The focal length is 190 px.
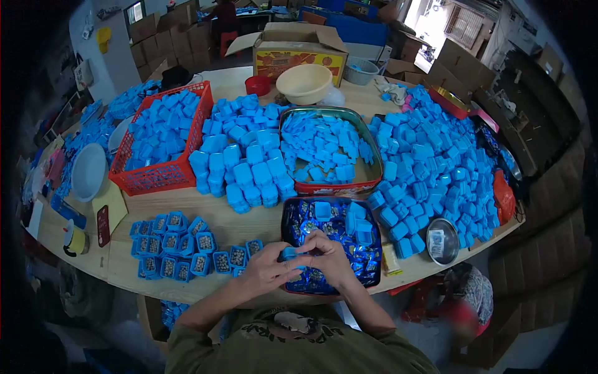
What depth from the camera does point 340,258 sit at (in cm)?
32.4

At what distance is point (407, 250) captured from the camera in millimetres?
490

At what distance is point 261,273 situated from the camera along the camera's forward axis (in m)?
0.294

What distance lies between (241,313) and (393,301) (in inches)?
46.54

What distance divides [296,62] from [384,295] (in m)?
1.500

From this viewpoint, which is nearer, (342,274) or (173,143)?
(342,274)

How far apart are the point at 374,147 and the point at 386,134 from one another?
9.3 cm

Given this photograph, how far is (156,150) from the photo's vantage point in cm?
55.9

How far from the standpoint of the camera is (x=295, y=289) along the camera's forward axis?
441 millimetres

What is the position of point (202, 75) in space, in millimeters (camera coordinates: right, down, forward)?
(-618, -694, 854)

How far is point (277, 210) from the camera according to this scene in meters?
0.553

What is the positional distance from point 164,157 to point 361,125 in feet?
2.552

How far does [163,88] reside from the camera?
0.749m

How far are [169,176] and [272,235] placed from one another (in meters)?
0.384

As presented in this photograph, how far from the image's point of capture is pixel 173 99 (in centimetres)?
58.6

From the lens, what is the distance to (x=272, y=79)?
2.710 ft

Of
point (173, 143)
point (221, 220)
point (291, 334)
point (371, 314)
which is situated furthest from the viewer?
point (173, 143)

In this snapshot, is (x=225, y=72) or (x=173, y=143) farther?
(x=225, y=72)

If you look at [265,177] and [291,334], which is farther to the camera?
[265,177]

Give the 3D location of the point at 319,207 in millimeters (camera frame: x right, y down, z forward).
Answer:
(38, 41, 528)

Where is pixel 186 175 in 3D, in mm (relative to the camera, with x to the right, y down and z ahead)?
(-380, -52, 521)

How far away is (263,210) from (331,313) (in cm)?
36.0

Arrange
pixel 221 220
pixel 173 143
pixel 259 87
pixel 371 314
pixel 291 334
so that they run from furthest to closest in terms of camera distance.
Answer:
pixel 259 87
pixel 173 143
pixel 221 220
pixel 371 314
pixel 291 334
